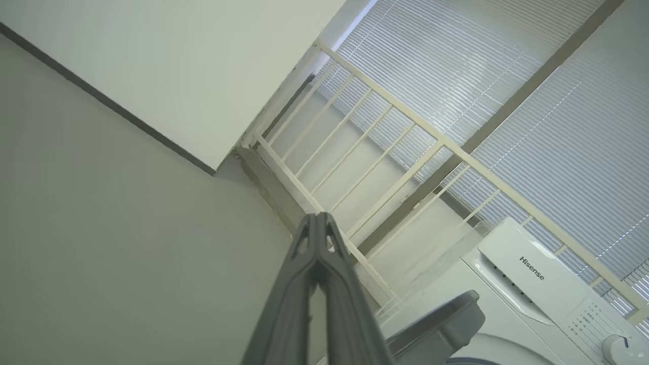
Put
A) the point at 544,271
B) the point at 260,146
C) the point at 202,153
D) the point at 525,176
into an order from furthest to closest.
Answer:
the point at 260,146
the point at 202,153
the point at 525,176
the point at 544,271

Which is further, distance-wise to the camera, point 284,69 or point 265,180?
point 265,180

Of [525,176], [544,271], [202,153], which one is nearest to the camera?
[544,271]

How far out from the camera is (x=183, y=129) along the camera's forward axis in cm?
122.4

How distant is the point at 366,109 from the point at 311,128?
340 mm

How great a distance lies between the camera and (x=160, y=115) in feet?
3.897

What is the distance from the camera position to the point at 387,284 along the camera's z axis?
47.24 inches

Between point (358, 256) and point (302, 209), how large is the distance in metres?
0.450

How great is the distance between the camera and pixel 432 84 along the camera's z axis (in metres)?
1.123

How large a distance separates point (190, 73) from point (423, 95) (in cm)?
108.0

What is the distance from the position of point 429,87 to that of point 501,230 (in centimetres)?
86.1

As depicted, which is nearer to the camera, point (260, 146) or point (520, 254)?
point (520, 254)

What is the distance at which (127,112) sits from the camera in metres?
1.190

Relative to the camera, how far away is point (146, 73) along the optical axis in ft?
3.635

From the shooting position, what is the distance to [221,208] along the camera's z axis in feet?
3.883

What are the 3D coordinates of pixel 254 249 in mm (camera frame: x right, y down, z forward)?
(-312, 332, 1111)

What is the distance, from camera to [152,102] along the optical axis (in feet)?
3.807

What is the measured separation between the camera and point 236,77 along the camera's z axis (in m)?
1.154

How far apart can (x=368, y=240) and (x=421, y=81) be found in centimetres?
80.5

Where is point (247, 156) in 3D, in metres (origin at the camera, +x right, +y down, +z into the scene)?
(-0.500, -0.125, 1.620)

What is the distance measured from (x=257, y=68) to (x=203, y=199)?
663 mm

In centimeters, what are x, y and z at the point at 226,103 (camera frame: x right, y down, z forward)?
(-47.4, -35.4, 119.5)
